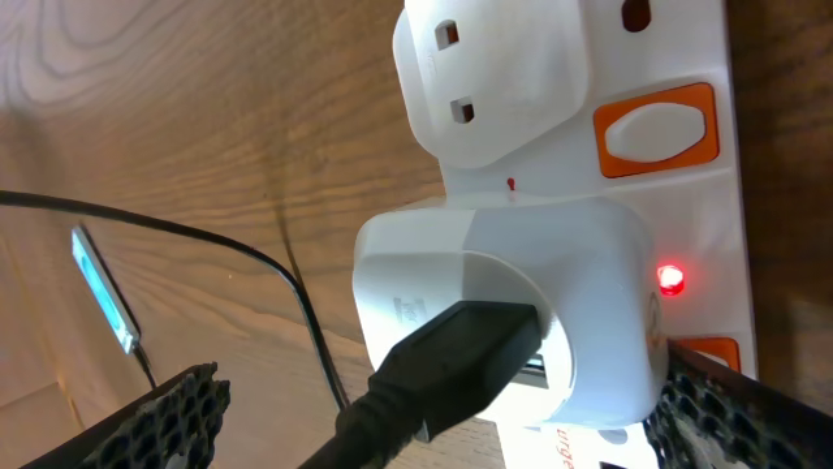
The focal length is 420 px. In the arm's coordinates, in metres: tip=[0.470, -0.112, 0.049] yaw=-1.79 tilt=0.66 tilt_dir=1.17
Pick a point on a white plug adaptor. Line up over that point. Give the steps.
White plug adaptor: at (506, 266)
Going straight down, the gripper lands at: (525, 291)
Gap right in the image ≈ 0.020 m (as if seen from straight overhead; perspective puts the point's pixel left of the landing spot)
Gap up in the image ≈ 0.034 m
Image right, in the arm's axes = (cos(yaw), sin(yaw)) = (cos(-1.79), sin(-1.79)) = (-0.217, -0.976)
Image up, in the arm's axes = (-sin(yaw), cos(yaw)) = (0.976, -0.217)
Move = gap right × image right + gap up × image up = 0.020 × (-0.217, -0.976) + 0.034 × (0.976, -0.217) = (0.029, -0.027) m
New position = tip + move = (0.470, -0.112) + (0.029, -0.027) = (0.499, -0.139) m
Length of the move = √(0.029² + (-0.027)²) = 0.040 m
Already lined up (within 0.02 m)? 0.040 ≥ 0.02, so no
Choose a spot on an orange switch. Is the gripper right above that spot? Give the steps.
Orange switch: at (715, 345)
Going straight down, the gripper lands at: (525, 291)
Gap right in the image ≈ 0.053 m
Gap up in the image ≈ 0.011 m (as if seen from straight overhead; perspective puts the point's pixel below the landing spot)
Image right, in the arm's axes = (cos(yaw), sin(yaw)) = (cos(-1.79), sin(-1.79)) = (-0.217, -0.976)
Image up, in the arm's axes = (-sin(yaw), cos(yaw)) = (0.976, -0.217)
Move = gap right × image right + gap up × image up = 0.053 × (-0.217, -0.976) + 0.011 × (0.976, -0.217) = (-0.001, -0.054) m
New position = tip + move = (0.470, -0.112) + (-0.001, -0.054) = (0.469, -0.166) m
Length of the move = √((-0.001)² + (-0.054)²) = 0.054 m
Lined up (within 0.02 m)? 0.054 ≥ 0.02, so no
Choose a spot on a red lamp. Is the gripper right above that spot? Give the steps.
Red lamp: at (670, 276)
Going straight down, the gripper lands at: (525, 291)
Gap right in the image ≈ 0.042 m
Gap up in the image ≈ 0.026 m
Image right, in the arm's axes = (cos(yaw), sin(yaw)) = (cos(-1.79), sin(-1.79)) = (-0.217, -0.976)
Image up, in the arm's axes = (-sin(yaw), cos(yaw)) = (0.976, -0.217)
Move = gap right × image right + gap up × image up = 0.042 × (-0.217, -0.976) + 0.026 × (0.976, -0.217) = (0.016, -0.047) m
New position = tip + move = (0.470, -0.112) + (0.016, -0.047) = (0.486, -0.159) m
Length of the move = √(0.016² + (-0.047)²) = 0.050 m
Lined up (within 0.02 m)? 0.050 ≥ 0.02, so no
